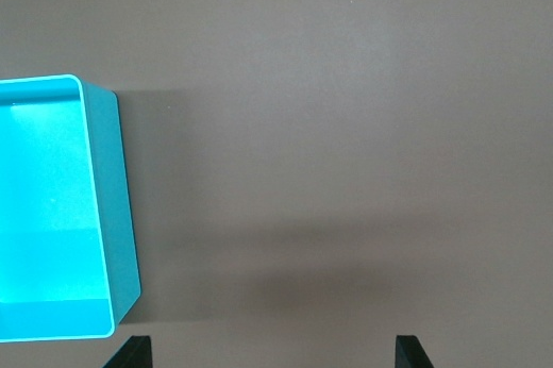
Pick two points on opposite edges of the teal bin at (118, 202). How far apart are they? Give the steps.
True size: about 32.8 cm
Edge pixels: (39, 77), (50, 339)
Size in the image = sqrt((50 - 39)^2 + (339 - 77)^2) = 262 px
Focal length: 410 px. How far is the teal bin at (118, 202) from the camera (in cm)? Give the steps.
Depth = focal length * true size / size in the image = 410 * 32.8 / 262 = 51.3 cm
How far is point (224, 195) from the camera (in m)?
0.58
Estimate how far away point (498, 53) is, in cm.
53.5
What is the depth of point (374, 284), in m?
0.59
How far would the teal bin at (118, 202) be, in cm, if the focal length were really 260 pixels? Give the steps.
Depth = focal length * true size / size in the image = 260 * 32.8 / 262 = 32.5 cm
